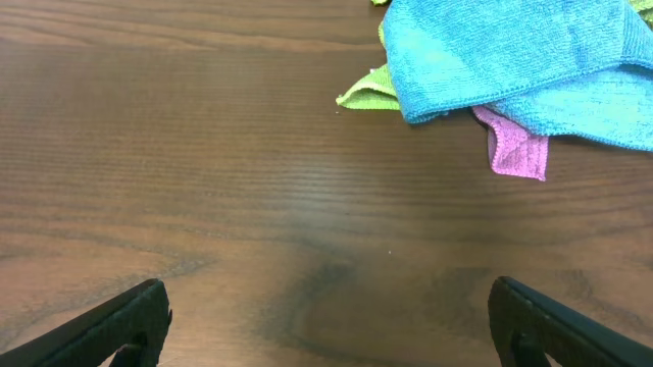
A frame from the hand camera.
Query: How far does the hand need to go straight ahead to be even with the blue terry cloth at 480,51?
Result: 6.1 inches
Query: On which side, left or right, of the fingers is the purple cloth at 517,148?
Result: right
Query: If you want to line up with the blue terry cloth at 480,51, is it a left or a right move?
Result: right
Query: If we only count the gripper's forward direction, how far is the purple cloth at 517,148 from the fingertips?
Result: 5.5 inches
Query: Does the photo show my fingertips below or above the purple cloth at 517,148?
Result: below
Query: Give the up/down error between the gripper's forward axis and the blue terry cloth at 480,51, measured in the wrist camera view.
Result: 2.4 inches up
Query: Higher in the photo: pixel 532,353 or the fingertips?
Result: the fingertips
